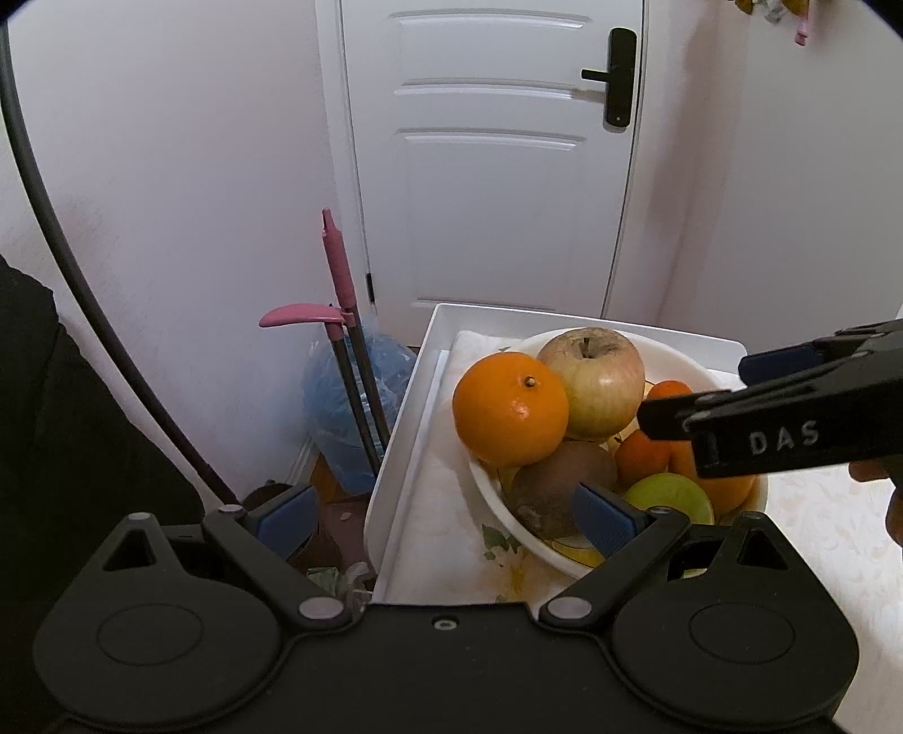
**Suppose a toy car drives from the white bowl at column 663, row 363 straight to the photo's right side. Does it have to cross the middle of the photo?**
No.

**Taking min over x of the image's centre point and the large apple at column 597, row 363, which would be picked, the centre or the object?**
The centre.

